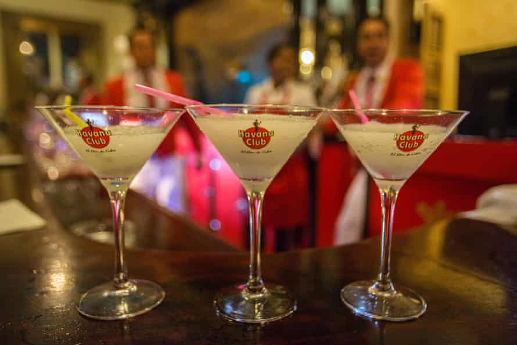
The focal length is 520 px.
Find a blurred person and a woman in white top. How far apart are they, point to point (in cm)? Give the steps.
Blurred person: at (375, 93), depth ≈ 236.4 cm
Woman in white top: at (295, 169), depth ≈ 263.7 cm
Difference across the image ≈ 48.8 cm
Depth difference = 263.7 − 236.4 = 27.3 cm
Distance = √(difference across the image² + depth difference²) = √(48.8² + 27.3²) = 55.9 cm
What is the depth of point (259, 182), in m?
0.95
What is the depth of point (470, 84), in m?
1.92
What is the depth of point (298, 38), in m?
3.72
